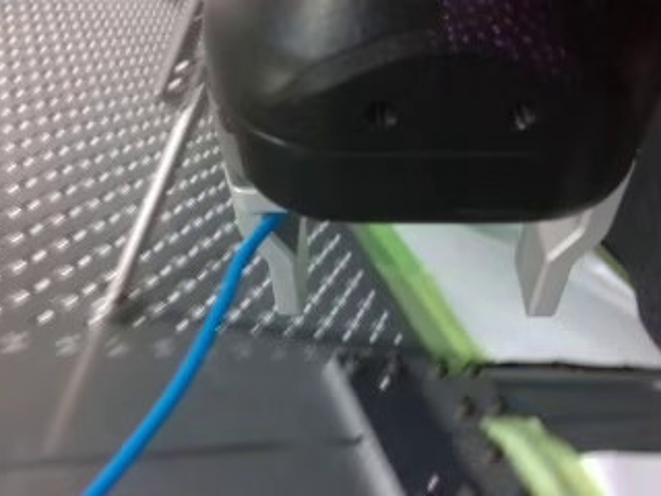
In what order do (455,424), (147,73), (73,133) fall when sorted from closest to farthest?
1. (455,424)
2. (73,133)
3. (147,73)

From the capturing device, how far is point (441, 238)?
556 mm

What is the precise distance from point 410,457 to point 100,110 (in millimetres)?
311

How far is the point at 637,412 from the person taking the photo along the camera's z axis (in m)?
0.48

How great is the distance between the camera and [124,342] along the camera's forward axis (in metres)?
0.28

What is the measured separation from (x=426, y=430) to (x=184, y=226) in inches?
7.17

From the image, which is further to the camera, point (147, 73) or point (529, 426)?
point (147, 73)

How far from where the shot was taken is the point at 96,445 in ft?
0.77

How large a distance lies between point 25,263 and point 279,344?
12.4 centimetres

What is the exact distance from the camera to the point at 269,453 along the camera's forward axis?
26.7 cm

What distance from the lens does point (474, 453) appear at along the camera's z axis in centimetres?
32.8

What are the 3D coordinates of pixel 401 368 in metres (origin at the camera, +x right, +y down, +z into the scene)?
(0.040, 0.069, 0.352)

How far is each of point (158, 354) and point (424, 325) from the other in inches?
7.52

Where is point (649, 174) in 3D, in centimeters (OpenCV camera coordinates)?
(39.7, -9.1, 76.5)

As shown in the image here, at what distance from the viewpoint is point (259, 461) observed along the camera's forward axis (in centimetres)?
26.1

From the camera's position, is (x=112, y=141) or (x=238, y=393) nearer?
(x=238, y=393)

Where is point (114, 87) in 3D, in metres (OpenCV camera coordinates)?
(-0.160, -0.119, 0.484)

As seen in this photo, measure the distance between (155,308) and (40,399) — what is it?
3.03 inches

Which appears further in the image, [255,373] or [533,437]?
[533,437]

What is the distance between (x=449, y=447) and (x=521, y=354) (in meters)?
0.15

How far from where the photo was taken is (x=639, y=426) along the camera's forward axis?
1.506 feet

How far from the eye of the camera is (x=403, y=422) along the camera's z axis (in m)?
0.32

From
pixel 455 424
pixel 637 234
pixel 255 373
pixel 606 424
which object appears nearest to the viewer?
pixel 255 373
